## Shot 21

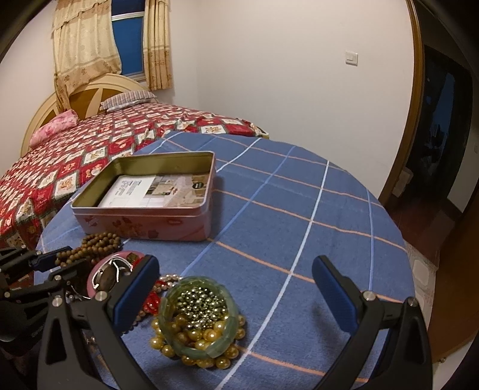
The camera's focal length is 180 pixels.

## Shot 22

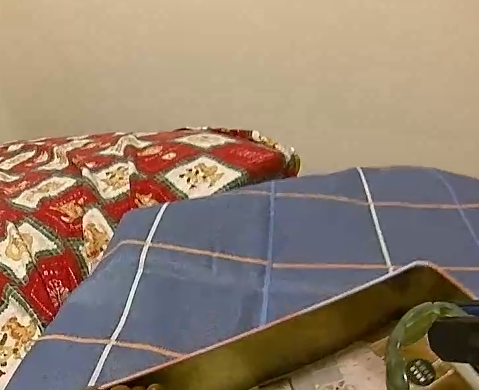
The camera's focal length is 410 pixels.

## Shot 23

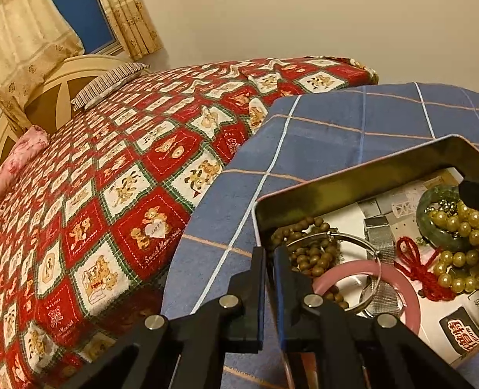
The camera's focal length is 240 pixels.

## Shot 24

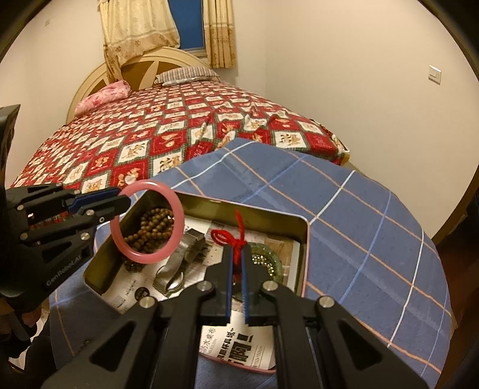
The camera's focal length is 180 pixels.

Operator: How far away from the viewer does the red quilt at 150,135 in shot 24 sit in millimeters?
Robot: 441
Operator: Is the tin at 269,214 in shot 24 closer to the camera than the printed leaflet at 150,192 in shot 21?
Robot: Yes.
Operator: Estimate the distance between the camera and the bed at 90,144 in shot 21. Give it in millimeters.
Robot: 523
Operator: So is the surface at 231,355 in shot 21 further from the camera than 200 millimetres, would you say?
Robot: No.
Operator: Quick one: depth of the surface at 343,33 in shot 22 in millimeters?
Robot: 1228
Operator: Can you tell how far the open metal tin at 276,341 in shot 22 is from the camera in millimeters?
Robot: 187
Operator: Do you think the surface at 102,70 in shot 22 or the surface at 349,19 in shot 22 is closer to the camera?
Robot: surface at 349,19 in shot 22
